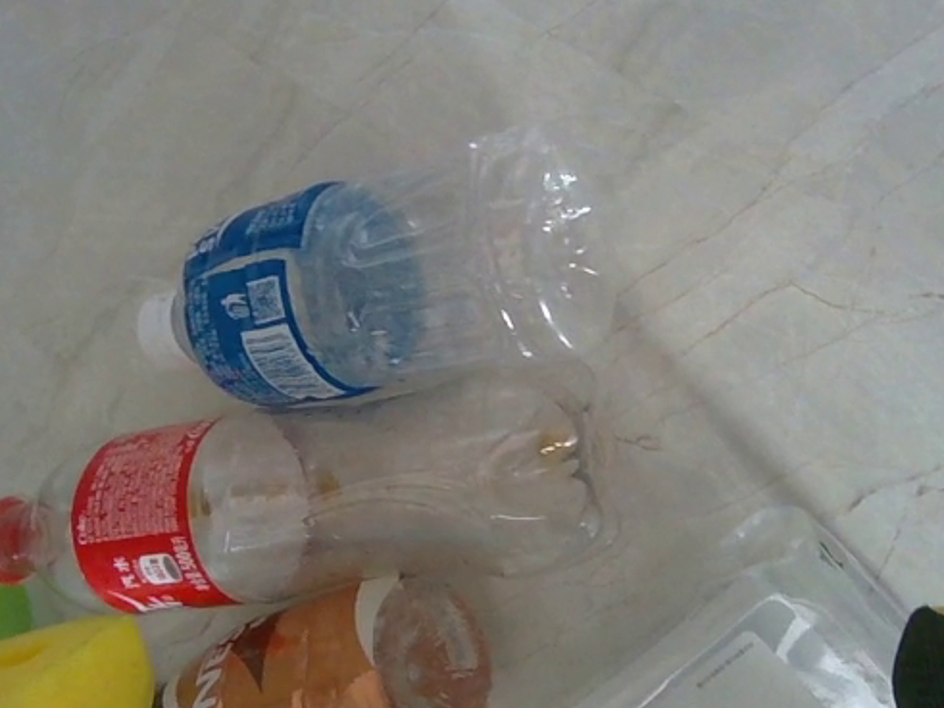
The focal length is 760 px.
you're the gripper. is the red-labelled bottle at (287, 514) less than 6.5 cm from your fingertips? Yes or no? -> no
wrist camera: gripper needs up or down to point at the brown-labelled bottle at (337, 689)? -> down
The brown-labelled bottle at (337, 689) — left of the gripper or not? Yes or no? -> yes
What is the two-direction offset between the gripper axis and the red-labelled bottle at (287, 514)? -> left 6.9 cm, then down 6.7 cm
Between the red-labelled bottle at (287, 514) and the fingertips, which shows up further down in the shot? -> the fingertips
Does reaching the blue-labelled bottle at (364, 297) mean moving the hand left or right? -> left
